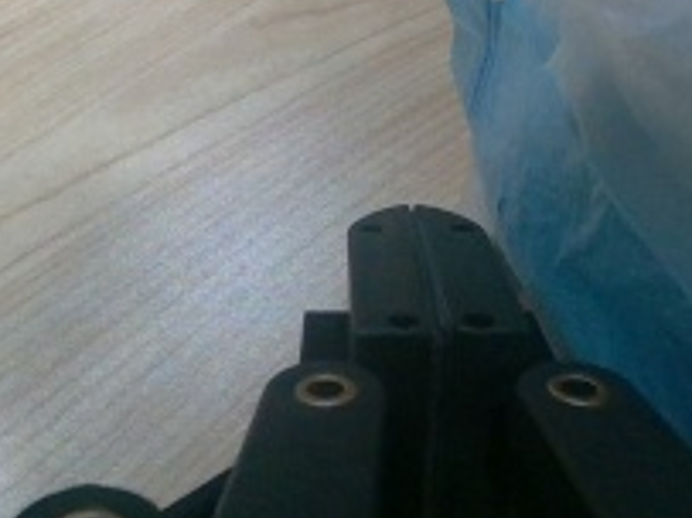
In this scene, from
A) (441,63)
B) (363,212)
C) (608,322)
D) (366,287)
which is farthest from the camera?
(441,63)

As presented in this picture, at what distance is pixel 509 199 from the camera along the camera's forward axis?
0.130m

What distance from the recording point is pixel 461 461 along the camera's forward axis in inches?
3.23

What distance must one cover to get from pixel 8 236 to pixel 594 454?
0.100m

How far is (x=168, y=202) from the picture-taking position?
5.25 inches

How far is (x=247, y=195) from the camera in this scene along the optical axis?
138mm

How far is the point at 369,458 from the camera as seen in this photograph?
0.206ft

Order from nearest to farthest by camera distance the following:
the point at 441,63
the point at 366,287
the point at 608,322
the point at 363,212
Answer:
the point at 366,287, the point at 608,322, the point at 363,212, the point at 441,63

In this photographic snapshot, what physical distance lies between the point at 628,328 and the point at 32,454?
0.087m

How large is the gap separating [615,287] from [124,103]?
3.79 inches

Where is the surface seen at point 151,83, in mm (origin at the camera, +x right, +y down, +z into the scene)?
(-39, -35, 148)

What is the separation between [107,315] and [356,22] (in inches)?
3.63

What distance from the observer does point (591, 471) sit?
0.061 meters

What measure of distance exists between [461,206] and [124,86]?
7.1cm

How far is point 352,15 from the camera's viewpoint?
172mm

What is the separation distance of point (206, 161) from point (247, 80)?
2.4 cm

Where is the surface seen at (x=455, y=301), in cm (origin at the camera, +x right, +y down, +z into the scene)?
(1.2, 0.5, 8.4)

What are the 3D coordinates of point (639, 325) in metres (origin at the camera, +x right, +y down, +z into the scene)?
(0.042, 0.009, 0.106)

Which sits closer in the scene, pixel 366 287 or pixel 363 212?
pixel 366 287

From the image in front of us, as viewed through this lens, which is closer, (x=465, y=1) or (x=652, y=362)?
(x=652, y=362)

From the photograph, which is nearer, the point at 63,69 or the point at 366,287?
the point at 366,287

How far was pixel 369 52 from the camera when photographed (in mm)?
166

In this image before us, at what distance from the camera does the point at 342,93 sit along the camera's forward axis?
15.8 cm
